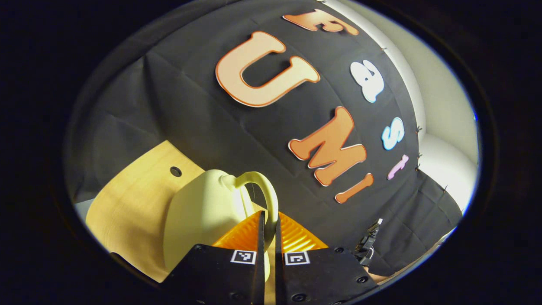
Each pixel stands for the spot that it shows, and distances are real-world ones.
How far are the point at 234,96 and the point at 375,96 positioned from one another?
664 mm

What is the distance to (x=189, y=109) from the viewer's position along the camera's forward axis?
0.473 metres

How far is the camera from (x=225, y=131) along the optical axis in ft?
1.817

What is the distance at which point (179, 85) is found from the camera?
0.406m

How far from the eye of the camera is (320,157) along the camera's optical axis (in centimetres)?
64.5

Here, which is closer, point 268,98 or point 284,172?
point 268,98

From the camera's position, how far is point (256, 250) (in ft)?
0.230

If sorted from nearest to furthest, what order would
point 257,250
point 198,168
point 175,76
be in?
1. point 257,250
2. point 175,76
3. point 198,168

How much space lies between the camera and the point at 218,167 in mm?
653

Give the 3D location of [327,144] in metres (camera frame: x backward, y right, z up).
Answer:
(-0.610, 0.264, 0.041)

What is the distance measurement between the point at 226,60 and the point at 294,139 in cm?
47.0

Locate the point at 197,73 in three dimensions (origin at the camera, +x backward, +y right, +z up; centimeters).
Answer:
(-39.4, -28.0, 34.6)

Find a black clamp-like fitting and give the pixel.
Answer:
(369, 244)

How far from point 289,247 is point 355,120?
66.5cm

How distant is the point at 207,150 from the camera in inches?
23.43

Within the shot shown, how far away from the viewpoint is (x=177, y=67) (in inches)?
14.25

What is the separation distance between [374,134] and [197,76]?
897 millimetres

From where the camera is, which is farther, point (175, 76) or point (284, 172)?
point (284, 172)
